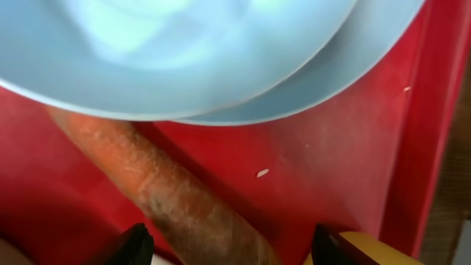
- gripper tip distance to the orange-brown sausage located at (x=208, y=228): 0.4 in
